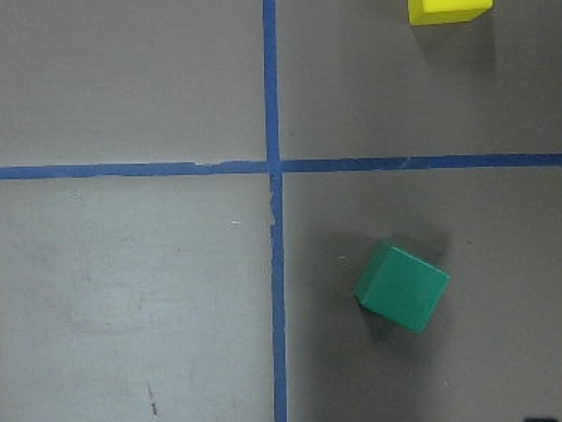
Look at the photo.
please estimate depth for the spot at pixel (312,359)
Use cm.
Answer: 53.7 cm
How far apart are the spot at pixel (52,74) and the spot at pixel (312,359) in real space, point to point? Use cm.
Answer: 31.0 cm
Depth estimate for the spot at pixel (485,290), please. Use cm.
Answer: 53.5 cm
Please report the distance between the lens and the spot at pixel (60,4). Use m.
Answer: 0.510 m
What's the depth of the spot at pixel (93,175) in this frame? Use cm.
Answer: 52.1 cm
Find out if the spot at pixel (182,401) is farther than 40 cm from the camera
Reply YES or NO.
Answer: YES
